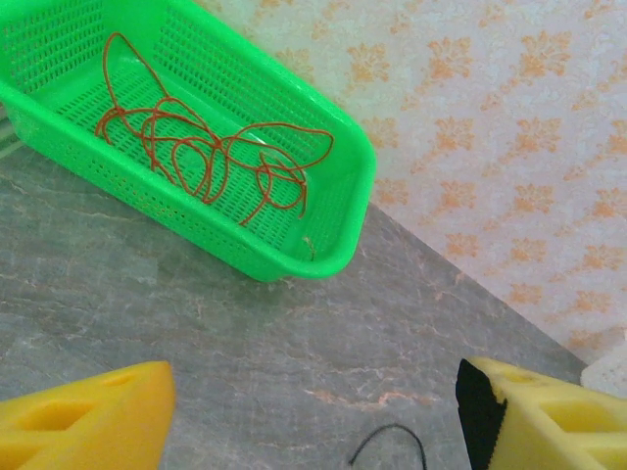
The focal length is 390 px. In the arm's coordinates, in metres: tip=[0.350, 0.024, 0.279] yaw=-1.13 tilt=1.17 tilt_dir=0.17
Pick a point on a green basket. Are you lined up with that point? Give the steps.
Green basket: at (333, 262)
Where the gripper would land if it went straight down: below the image
Gap right in the image ≈ 0.125 m
Gap up in the image ≈ 0.166 m
Image right, in the arm's axes = (cos(yaw), sin(yaw)) = (cos(-1.13), sin(-1.13)) = (0.427, -0.904)
Image up, in the arm's axes = (-sin(yaw), cos(yaw)) = (0.904, 0.427)
Move = gap right · image right + gap up · image up = 0.125 · (0.427, -0.904) + 0.166 · (0.904, 0.427) = (0.203, -0.042) m
New position = tip + move = (0.350, 0.024) + (0.203, -0.042) = (0.553, -0.018) m
Distance to move = √(0.203² + (-0.042)²) = 0.207 m
Lined up (within 0.02 m)? 0.207 ≥ 0.02, so no
